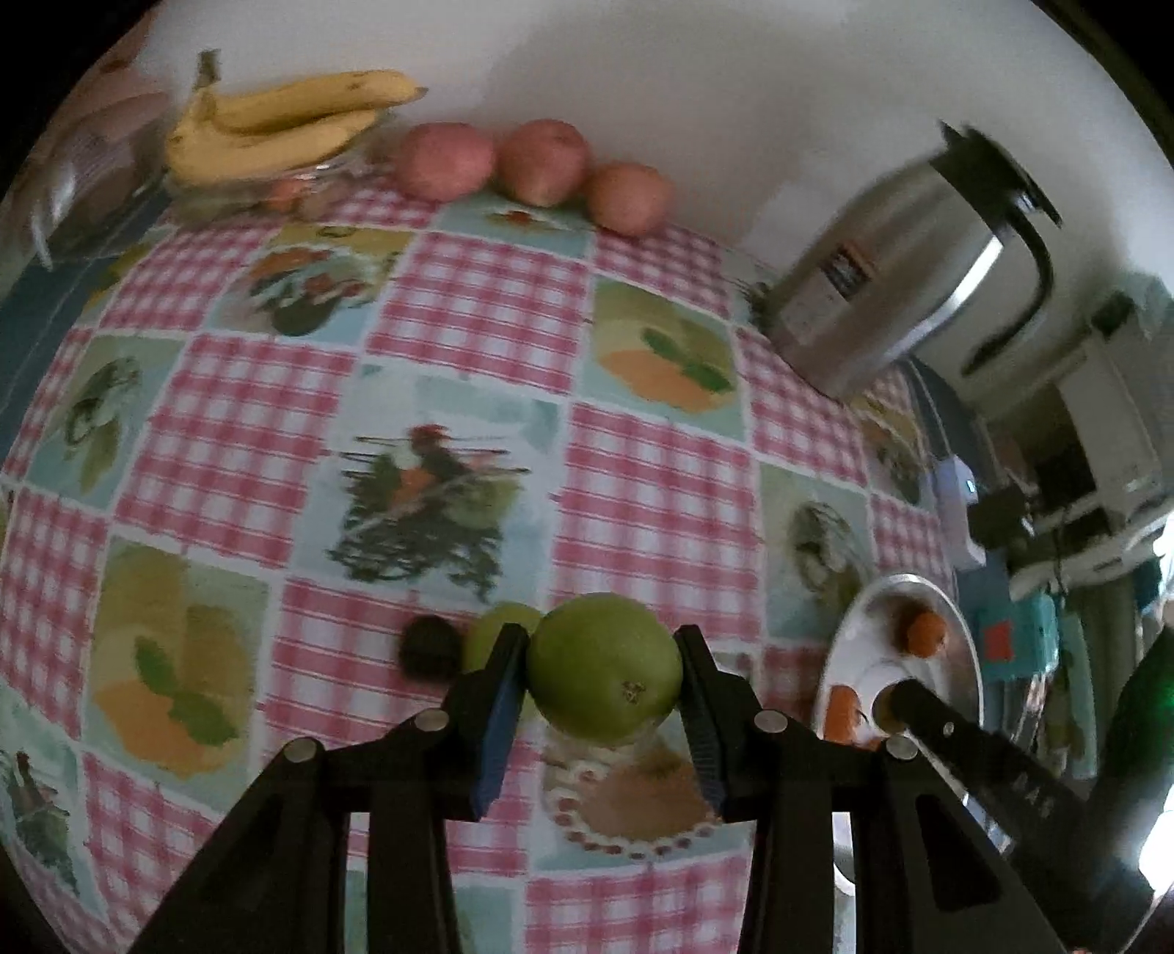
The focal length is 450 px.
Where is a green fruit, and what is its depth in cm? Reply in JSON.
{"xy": [601, 660], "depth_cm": 9.6}
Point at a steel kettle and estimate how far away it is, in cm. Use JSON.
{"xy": [910, 249], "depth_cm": 22.3}
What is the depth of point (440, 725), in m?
0.07
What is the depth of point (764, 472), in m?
0.28
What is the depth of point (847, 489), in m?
0.31
